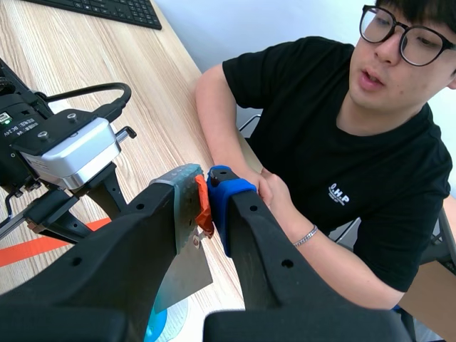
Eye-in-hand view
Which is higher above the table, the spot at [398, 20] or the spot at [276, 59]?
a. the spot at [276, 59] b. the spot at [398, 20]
b
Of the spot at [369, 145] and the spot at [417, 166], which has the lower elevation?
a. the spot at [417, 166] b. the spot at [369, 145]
b
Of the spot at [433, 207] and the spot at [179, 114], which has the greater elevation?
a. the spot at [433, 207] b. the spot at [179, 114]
a
